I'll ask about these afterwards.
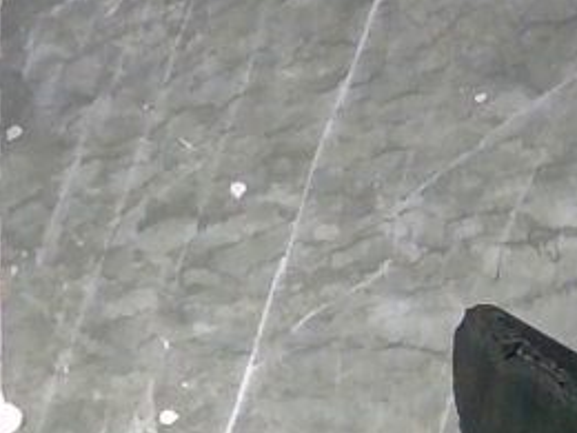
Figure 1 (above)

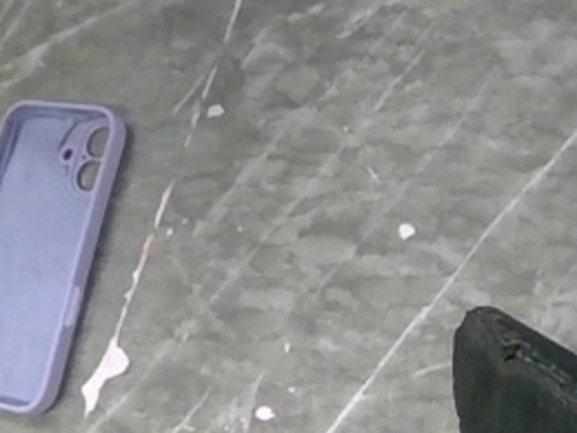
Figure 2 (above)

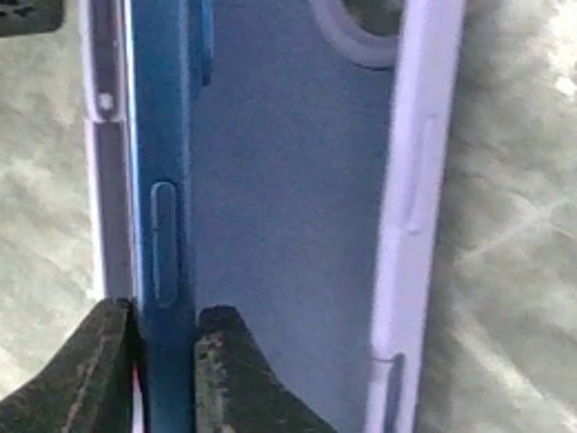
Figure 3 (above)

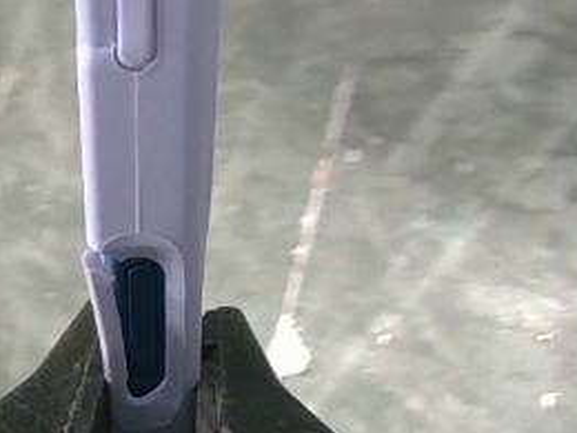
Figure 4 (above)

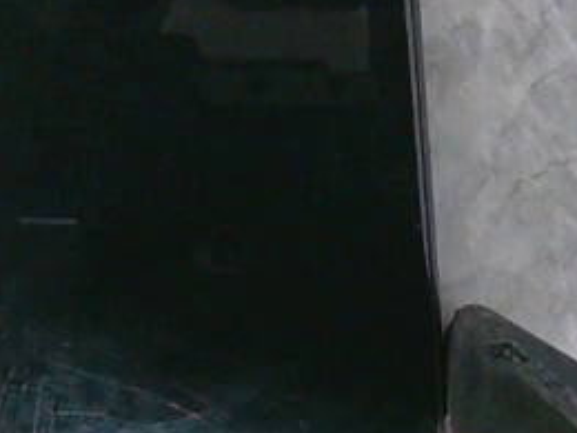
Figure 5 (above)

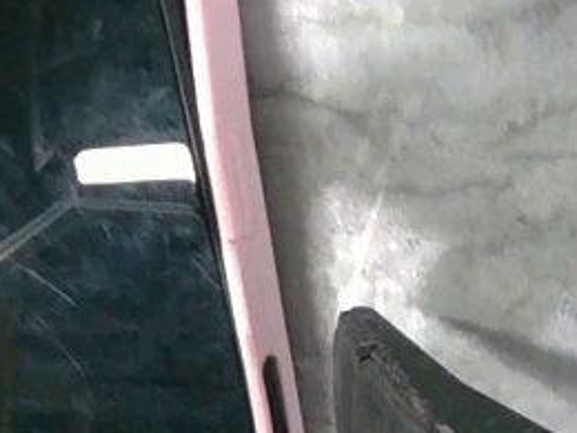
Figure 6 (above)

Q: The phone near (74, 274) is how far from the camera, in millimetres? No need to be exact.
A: approximately 179mm
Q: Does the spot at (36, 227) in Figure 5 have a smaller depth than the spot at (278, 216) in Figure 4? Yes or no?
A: yes
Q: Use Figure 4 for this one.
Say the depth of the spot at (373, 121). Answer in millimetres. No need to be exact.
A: approximately 260mm
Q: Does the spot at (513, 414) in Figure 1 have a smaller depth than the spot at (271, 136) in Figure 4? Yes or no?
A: yes
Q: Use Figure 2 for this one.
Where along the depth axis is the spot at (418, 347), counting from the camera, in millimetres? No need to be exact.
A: approximately 384mm
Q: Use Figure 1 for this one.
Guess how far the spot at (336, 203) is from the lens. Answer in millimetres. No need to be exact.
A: approximately 363mm
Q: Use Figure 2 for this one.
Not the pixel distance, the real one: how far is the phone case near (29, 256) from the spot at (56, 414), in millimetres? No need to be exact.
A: approximately 81mm
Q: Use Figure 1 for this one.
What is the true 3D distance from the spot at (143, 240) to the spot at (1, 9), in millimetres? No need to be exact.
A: approximately 129mm
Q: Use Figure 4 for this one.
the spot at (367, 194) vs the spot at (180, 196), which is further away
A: the spot at (367, 194)
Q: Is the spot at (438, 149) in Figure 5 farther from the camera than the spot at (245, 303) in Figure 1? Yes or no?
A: no
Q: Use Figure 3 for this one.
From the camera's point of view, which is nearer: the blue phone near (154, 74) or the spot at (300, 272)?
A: the blue phone near (154, 74)
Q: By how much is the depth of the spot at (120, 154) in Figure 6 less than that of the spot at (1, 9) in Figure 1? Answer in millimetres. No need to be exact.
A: 261mm
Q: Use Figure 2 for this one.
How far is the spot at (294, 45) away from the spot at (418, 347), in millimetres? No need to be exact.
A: approximately 151mm
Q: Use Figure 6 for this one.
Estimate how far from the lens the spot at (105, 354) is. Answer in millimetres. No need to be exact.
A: approximately 182mm
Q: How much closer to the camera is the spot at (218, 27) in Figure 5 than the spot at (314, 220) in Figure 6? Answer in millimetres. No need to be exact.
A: 29mm
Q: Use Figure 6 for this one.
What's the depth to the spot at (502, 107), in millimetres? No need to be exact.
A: approximately 141mm
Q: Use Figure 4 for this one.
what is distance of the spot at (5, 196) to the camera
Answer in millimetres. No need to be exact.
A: approximately 410mm
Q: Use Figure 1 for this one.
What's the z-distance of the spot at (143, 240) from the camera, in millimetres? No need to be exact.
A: approximately 392mm
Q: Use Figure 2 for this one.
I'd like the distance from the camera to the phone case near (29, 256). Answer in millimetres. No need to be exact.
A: approximately 473mm
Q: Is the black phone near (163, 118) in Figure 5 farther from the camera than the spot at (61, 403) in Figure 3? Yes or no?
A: yes
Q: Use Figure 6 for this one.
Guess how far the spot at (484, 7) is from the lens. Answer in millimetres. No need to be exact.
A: approximately 138mm
